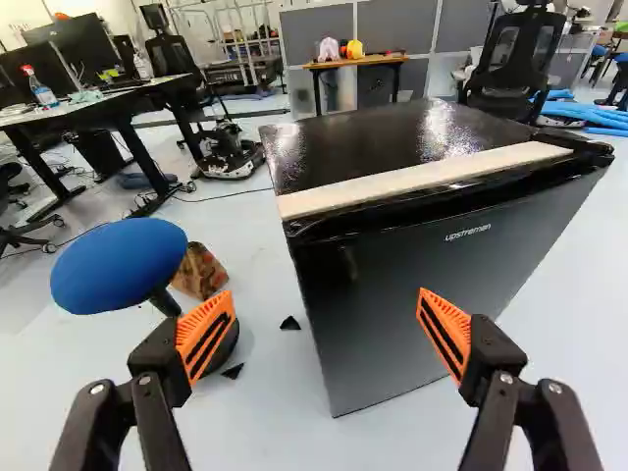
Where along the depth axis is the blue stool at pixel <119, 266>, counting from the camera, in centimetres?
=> 52.4
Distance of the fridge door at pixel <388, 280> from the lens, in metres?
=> 0.322
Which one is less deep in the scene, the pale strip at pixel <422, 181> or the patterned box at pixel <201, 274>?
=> pale strip
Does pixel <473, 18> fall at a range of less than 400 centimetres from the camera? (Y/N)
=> Y
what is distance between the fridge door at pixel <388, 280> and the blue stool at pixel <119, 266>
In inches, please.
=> 23.1
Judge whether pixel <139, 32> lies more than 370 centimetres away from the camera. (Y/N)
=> Y
